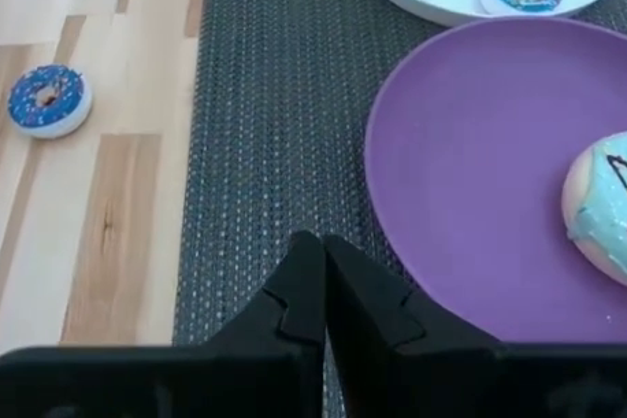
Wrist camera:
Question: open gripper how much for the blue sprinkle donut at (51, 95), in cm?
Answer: 4.7

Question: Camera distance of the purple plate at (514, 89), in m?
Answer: 0.263

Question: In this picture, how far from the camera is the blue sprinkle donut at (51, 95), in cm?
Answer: 26.6

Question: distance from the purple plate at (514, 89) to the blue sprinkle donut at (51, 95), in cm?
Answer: 27.7

